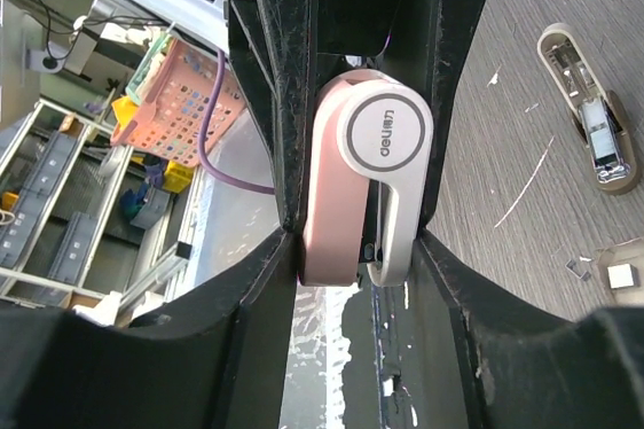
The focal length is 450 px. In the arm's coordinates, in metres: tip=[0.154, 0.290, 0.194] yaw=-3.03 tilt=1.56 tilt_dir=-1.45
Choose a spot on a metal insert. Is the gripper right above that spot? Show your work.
Metal insert: at (587, 123)
Where the gripper would land: (353, 234)
Gap right in the picture ≈ 0.054 m
Gap up in the picture ≈ 0.133 m
Picture right, in the arm's axes = (cos(yaw), sin(yaw)) = (cos(-3.03), sin(-3.03)) = (-0.994, -0.111)
Picture up, in the arm's axes = (-sin(yaw), cos(yaw)) = (0.111, -0.994)
Move = gap right × picture right + gap up × picture up = 0.054 × (-0.994, -0.111) + 0.133 × (0.111, -0.994) = (-0.039, -0.138) m
New position = tip + move = (0.154, 0.290) + (-0.039, -0.138) = (0.115, 0.152) m
Distance to move = √((-0.039)² + (-0.138)²) = 0.143 m
Lined up (within 0.02 m)? 0.143 ≥ 0.02, so no
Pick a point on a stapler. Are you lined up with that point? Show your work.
Stapler: at (366, 182)
Where the gripper would land: (353, 234)
Gap right in the picture ≈ 0.025 m
Gap up in the picture ≈ -0.003 m
Picture right, in the arm's axes = (cos(yaw), sin(yaw)) = (cos(-3.03), sin(-3.03)) = (-0.994, -0.111)
Picture up, in the arm's axes = (-sin(yaw), cos(yaw)) = (0.111, -0.994)
Move = gap right × picture right + gap up × picture up = 0.025 × (-0.994, -0.111) + (-0.003) × (0.111, -0.994) = (-0.025, 0.000) m
New position = tip + move = (0.154, 0.290) + (-0.025, 0.000) = (0.129, 0.290) m
Distance to move = √((-0.025)² + 0.000²) = 0.025 m
Lined up (within 0.02 m)? 0.025 ≥ 0.02, so no
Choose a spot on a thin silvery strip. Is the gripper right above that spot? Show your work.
Thin silvery strip: at (538, 166)
Where the gripper would land: (353, 234)
Gap right in the picture ≈ 0.009 m
Gap up in the picture ≈ 0.136 m
Picture right, in the arm's axes = (cos(yaw), sin(yaw)) = (cos(-3.03), sin(-3.03)) = (-0.994, -0.111)
Picture up, in the arm's axes = (-sin(yaw), cos(yaw)) = (0.111, -0.994)
Move = gap right × picture right + gap up × picture up = 0.009 × (-0.994, -0.111) + 0.136 × (0.111, -0.994) = (0.006, -0.136) m
New position = tip + move = (0.154, 0.290) + (0.006, -0.136) = (0.160, 0.154) m
Distance to move = √(0.006² + (-0.136)²) = 0.136 m
Lined up (within 0.02 m)? 0.136 ≥ 0.02, so no
